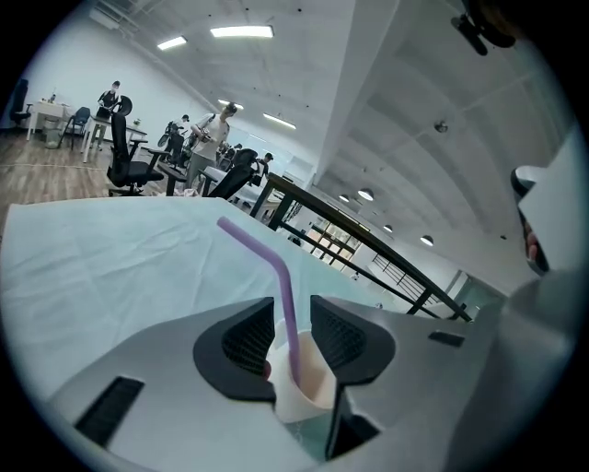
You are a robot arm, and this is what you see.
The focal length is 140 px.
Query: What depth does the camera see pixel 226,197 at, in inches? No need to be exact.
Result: 48 in.
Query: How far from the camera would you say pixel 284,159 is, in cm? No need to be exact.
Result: 491 cm.
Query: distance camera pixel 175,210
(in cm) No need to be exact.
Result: 35 cm.
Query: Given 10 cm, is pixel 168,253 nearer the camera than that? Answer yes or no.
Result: No.
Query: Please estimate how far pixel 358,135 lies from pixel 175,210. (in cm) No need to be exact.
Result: 477 cm.
